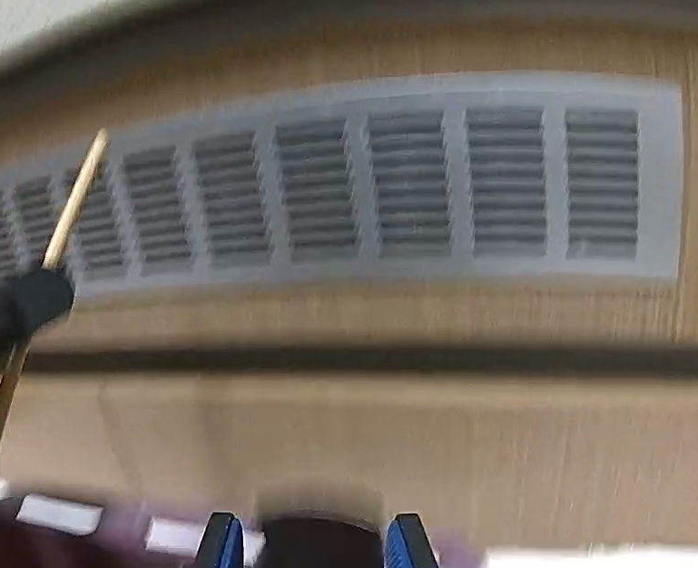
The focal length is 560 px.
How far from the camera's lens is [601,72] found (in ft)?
0.606

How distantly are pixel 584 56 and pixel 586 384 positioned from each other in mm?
140

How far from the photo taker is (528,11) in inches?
7.24

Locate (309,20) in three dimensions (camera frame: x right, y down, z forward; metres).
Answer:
(-0.014, -0.105, 0.203)

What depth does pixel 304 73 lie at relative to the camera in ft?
0.690

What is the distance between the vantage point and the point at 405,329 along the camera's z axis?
0.238 m

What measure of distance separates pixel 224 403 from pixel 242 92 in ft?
0.500

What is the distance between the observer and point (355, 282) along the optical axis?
0.235 meters

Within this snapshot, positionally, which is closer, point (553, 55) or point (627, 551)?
point (553, 55)

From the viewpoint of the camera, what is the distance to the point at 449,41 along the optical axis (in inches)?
7.67

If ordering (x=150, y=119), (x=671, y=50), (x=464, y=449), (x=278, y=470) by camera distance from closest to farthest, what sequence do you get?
(x=671, y=50)
(x=150, y=119)
(x=464, y=449)
(x=278, y=470)

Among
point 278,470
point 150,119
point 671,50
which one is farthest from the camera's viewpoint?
point 278,470

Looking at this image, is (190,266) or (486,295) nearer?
(486,295)

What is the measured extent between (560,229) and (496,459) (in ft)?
0.367

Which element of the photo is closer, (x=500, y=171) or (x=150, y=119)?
(x=500, y=171)

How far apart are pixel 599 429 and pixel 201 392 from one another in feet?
0.648

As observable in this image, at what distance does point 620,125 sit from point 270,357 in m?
0.188

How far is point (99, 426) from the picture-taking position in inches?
11.93

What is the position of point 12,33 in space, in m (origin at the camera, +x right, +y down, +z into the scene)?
(-0.146, -0.121, 0.202)

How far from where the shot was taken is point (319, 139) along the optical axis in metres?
0.218

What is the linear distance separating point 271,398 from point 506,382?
113 millimetres

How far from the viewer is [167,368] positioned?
0.287 metres

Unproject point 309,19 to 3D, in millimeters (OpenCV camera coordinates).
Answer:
(-14, -105, 203)
